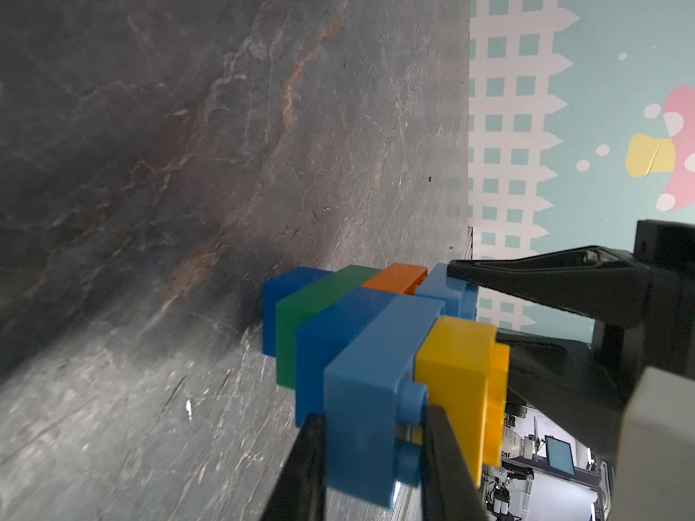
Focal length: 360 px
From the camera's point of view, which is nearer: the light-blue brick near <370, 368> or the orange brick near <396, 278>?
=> The light-blue brick.
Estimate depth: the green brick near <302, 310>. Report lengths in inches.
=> 5.3 inches.
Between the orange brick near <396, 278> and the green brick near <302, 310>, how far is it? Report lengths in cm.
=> 5.4 centimeters.
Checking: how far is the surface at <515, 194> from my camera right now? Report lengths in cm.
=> 69.3 centimeters.
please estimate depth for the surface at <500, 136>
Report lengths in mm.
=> 643 millimeters.
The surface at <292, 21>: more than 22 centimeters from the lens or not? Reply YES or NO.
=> NO.
